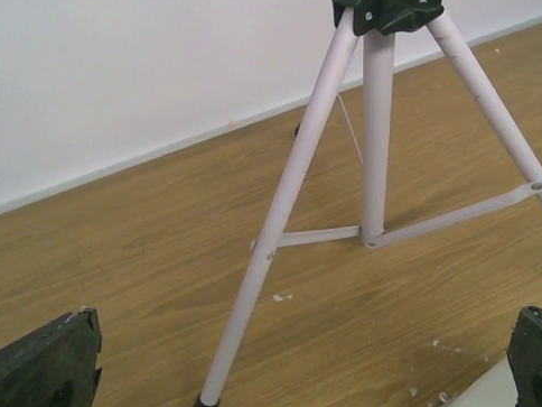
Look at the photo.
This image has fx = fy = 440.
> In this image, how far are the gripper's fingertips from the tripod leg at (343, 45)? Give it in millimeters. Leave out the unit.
175
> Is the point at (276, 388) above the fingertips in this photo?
no
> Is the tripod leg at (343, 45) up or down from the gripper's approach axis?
up
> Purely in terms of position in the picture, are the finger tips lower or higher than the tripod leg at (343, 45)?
lower
